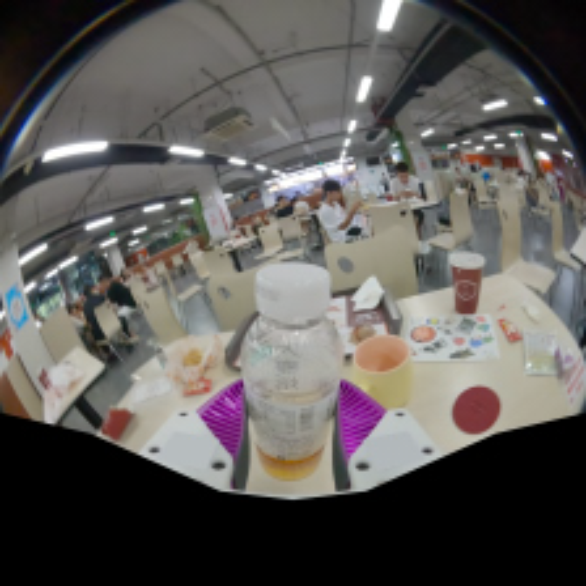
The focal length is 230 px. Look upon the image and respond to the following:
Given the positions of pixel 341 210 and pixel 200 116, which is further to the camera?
pixel 200 116

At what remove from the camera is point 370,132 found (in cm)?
601.3

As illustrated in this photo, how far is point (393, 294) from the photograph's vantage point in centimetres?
83.7

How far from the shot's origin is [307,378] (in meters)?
0.09

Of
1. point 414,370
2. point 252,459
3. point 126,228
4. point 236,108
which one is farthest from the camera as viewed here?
point 126,228

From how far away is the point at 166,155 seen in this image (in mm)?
3378

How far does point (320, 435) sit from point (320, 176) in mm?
8226

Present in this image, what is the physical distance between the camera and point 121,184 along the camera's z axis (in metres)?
4.29

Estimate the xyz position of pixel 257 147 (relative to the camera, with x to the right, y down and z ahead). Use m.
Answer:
(-1.136, -4.605, 6.181)

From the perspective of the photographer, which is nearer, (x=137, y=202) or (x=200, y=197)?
(x=137, y=202)

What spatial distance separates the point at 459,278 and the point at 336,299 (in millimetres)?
366

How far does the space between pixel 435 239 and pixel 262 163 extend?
23.228 feet

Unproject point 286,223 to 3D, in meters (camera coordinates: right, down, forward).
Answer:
(-0.119, -1.191, 3.856)

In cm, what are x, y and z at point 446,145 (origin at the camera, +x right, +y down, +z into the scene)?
(491.9, -473.7, 483.5)

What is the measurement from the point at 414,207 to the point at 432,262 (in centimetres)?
102.8

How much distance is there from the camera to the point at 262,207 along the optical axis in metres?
7.57

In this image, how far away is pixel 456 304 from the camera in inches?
16.84

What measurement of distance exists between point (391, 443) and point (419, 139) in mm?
7545

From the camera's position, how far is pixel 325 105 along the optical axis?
4376 millimetres

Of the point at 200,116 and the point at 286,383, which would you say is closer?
the point at 286,383

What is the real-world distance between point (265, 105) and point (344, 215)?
3.84 meters

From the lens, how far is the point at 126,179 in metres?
4.24

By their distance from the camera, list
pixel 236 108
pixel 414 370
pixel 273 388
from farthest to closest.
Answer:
pixel 236 108, pixel 414 370, pixel 273 388
